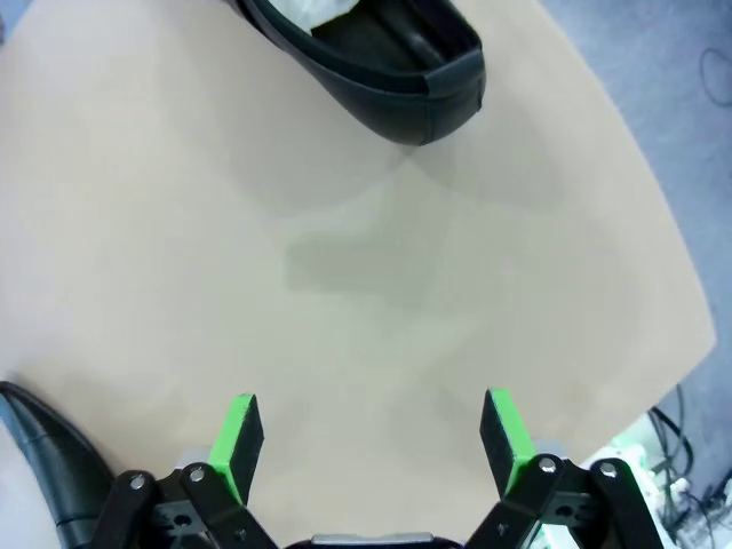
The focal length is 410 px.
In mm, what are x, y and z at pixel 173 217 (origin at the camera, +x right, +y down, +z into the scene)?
(-124, -42, 244)

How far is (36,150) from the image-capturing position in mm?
228

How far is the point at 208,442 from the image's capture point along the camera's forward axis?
0.29 metres

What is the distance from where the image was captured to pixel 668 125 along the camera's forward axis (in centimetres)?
98.8

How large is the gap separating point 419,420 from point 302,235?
6.03 inches

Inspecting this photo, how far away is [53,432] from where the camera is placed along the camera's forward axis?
26.9 cm

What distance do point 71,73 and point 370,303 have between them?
270 millimetres

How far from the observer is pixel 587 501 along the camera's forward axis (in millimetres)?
81

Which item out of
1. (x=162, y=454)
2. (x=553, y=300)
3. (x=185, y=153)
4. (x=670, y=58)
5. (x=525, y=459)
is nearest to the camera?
(x=525, y=459)

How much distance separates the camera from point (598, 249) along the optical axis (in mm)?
249

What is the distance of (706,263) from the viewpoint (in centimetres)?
110.3

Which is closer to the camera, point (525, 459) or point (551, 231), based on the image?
point (525, 459)

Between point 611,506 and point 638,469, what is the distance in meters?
0.47

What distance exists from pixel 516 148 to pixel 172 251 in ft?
0.75

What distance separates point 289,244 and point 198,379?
0.12 metres

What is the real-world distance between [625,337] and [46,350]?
466mm

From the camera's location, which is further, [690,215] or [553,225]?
[690,215]

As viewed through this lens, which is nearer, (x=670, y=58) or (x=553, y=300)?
(x=553, y=300)

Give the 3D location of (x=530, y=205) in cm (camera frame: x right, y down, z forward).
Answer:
(10.2, -4.8, 24.1)

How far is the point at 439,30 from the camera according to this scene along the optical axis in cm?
14.2

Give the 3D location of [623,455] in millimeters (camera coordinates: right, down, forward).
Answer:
(325, 218, 420)

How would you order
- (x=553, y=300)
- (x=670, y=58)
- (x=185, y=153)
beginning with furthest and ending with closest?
(x=670, y=58)
(x=553, y=300)
(x=185, y=153)

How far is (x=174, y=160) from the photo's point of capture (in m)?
0.23
